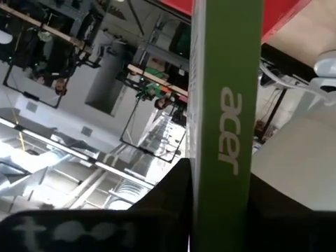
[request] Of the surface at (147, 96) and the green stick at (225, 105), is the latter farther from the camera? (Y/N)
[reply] N
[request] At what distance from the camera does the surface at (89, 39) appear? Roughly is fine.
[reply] 334 cm
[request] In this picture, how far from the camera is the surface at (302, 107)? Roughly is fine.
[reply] 28 cm
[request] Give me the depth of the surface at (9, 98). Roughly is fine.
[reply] 371 cm
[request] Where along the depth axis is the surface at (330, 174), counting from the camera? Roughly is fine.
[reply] 21 cm
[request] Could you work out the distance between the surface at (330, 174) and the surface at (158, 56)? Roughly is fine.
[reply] 274 cm
